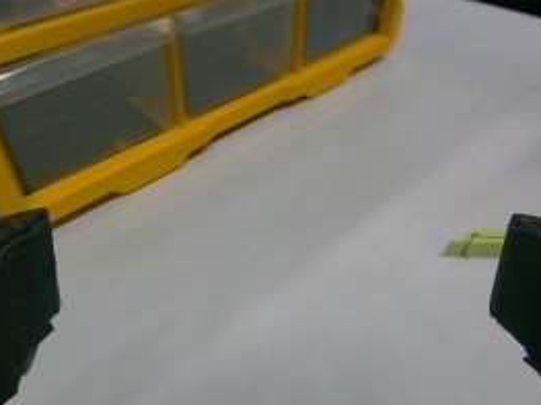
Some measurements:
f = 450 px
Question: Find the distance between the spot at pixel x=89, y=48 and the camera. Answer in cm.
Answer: 23.7 centimeters

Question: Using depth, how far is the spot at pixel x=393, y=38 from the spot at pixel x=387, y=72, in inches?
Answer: 1.5 inches

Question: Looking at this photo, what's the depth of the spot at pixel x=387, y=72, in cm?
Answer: 44.9 centimeters

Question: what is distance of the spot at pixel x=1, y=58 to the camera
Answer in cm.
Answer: 20.7 centimeters

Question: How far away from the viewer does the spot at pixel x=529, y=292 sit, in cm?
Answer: 8.5 centimeters

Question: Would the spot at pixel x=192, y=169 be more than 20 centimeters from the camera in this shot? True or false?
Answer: True

